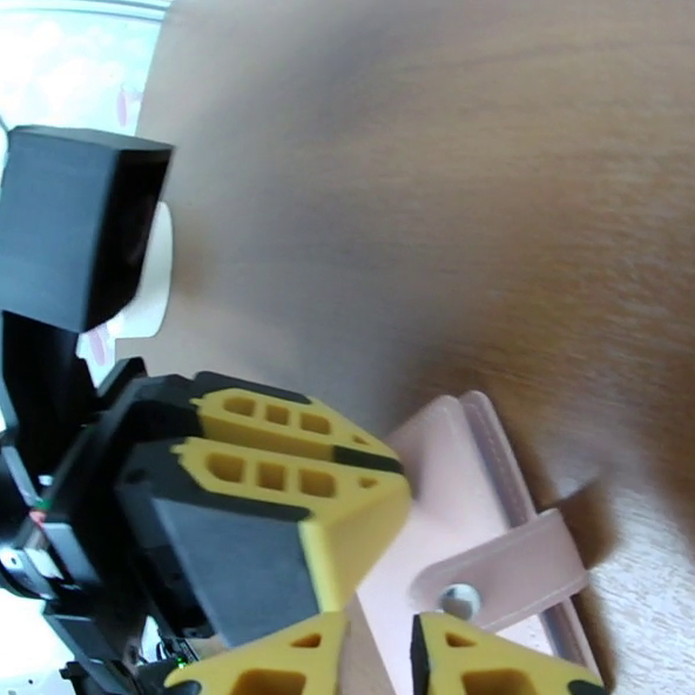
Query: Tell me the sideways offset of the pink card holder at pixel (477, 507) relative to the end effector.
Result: Right: 2.0 cm
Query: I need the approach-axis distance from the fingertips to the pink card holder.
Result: 4.6 cm
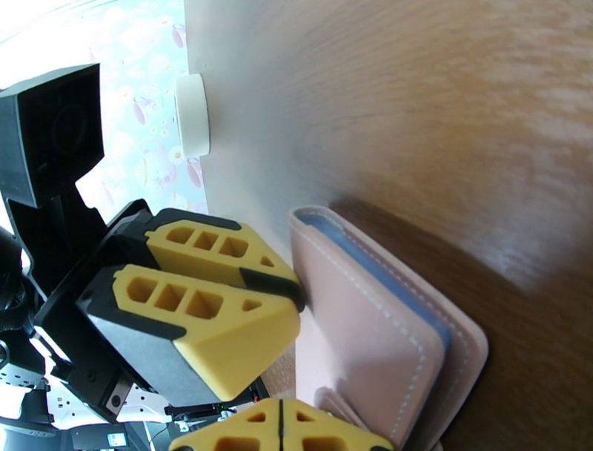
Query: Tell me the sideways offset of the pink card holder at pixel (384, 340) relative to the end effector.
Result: Right: 1.7 cm
